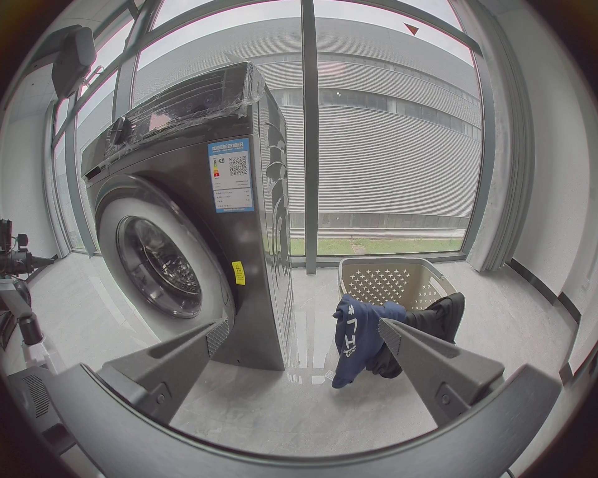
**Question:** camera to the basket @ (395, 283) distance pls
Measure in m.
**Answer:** 0.608 m

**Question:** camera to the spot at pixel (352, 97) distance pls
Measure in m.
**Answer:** 0.751 m

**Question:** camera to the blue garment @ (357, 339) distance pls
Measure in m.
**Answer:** 0.350 m

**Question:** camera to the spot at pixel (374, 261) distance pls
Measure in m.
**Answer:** 0.577 m

